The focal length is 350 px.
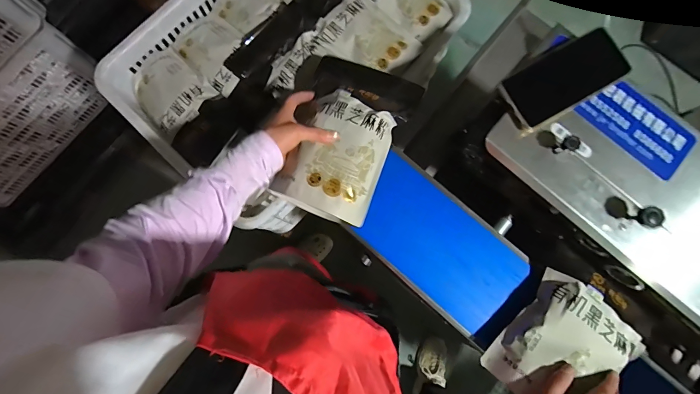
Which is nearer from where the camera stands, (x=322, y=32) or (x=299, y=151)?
(x=299, y=151)

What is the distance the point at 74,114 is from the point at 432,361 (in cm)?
151.2

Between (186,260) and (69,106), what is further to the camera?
(69,106)

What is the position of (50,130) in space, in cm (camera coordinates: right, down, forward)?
(-97.8, -21.7, 113.3)

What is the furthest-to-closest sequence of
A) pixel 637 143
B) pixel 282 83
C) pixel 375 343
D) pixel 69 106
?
pixel 69 106 > pixel 282 83 > pixel 637 143 > pixel 375 343

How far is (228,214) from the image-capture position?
40.5 cm

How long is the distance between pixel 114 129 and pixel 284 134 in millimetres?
1108

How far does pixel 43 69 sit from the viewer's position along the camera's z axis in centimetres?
98.9

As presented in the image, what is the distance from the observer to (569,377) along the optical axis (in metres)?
0.43

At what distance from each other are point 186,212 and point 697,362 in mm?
938

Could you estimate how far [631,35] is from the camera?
1509 mm

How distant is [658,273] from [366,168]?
49.7 cm

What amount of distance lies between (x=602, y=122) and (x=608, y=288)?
0.23 metres

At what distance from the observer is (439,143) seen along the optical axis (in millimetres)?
665

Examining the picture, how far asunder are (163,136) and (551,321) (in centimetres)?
69.7

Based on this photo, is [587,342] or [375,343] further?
[587,342]

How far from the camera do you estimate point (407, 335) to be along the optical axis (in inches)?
53.18

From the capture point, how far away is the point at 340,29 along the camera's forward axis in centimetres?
63.2

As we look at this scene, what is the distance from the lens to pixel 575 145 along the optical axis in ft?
1.34

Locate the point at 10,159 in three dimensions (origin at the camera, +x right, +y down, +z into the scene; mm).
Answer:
(-1069, -117, 1095)

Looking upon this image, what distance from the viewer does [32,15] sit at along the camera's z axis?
89.3 centimetres

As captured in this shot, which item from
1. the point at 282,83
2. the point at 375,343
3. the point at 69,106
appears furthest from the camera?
the point at 69,106

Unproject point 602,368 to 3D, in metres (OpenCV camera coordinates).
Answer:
(0.325, 0.221, 0.447)
